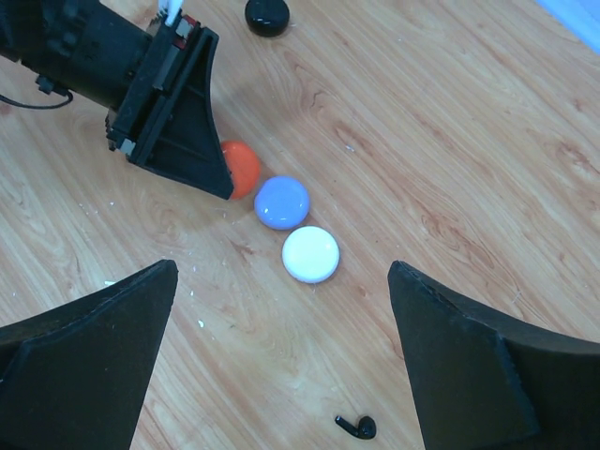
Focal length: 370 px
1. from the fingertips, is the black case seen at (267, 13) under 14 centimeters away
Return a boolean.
false
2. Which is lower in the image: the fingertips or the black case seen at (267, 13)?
the fingertips
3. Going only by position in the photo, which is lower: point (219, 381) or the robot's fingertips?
point (219, 381)
